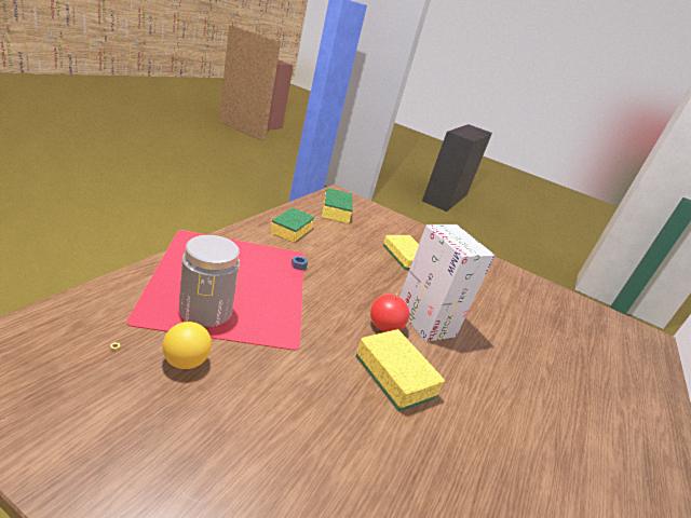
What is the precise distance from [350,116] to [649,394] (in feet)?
7.59

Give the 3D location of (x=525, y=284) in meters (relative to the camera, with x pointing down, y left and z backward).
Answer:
(0.055, -0.393, -0.989)

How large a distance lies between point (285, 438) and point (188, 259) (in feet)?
0.83

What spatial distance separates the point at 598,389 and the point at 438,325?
28.2cm

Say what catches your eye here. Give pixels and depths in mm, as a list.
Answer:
- sponge [402, 249]: 926 mm
- ball [187, 345]: 527 mm
- jar [208, 280]: 581 mm

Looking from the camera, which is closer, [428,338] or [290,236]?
[428,338]

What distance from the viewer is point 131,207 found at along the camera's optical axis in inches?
84.24

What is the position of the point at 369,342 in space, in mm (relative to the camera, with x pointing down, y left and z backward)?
(117, -34, -632)

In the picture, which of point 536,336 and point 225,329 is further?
point 536,336

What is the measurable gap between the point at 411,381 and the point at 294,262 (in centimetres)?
32.0

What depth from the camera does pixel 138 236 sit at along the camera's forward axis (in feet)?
6.39

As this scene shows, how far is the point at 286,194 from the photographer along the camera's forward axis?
106.80 inches

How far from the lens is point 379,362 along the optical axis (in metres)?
0.61

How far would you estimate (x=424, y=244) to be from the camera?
71.7cm

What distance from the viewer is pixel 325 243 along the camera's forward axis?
3.038ft

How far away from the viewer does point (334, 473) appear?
1.596 feet

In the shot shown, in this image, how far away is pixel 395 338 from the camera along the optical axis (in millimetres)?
655

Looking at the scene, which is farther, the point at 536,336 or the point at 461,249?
the point at 536,336
